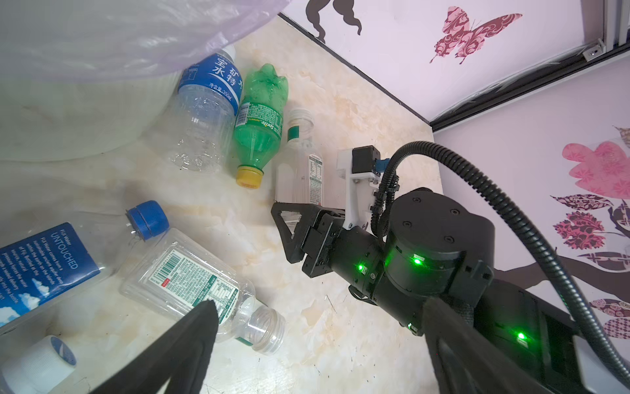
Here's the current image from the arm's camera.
In terms of width, is the green bottle smaller than 2 cm?
no
Imagine the robot picked up the green bottle and placed it at the green-white label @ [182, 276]. Would it have moved the object closer to the camera or farther from the camera?
closer
The green bottle stays where it is. Does the green-white label need to move up or down in the image to get there?
up
